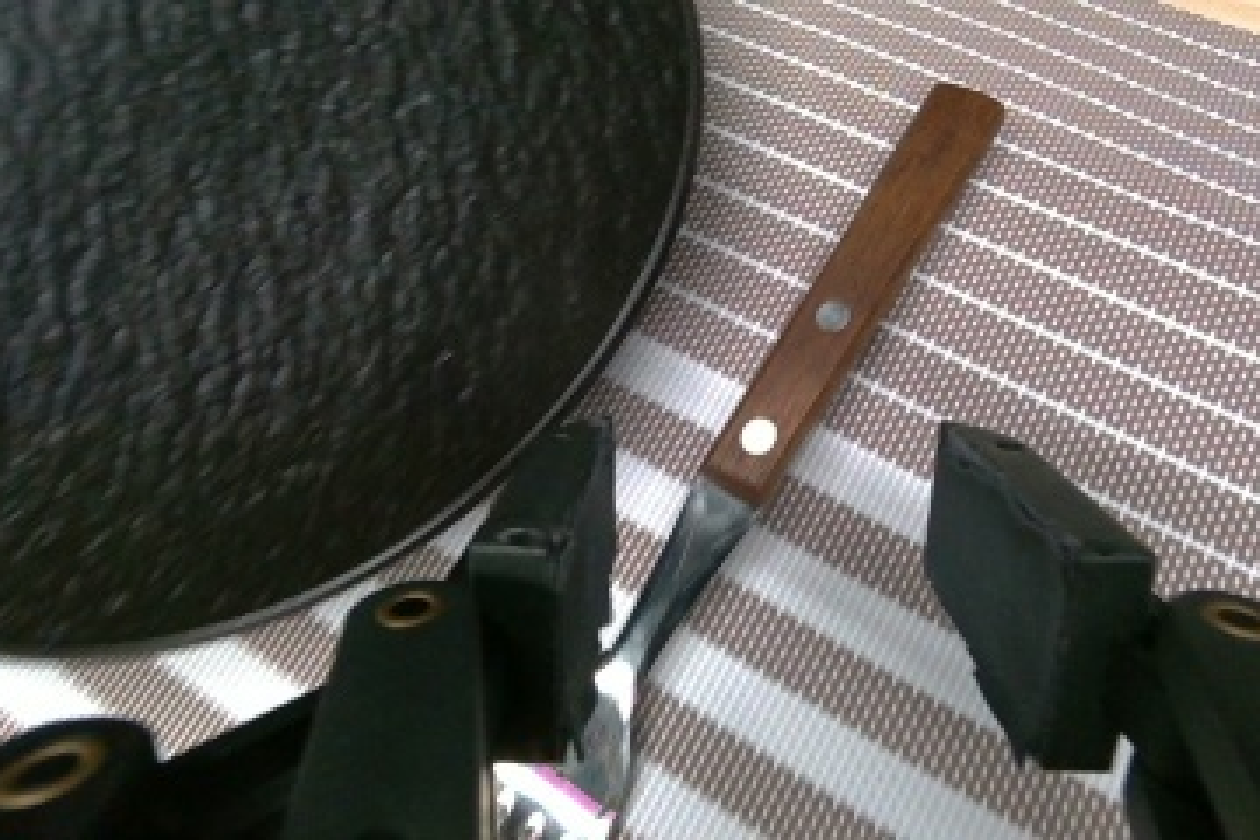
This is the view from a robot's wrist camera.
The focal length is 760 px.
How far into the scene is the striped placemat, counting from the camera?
approximately 5.9 inches
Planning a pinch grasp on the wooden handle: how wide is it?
approximately 0.6 inches
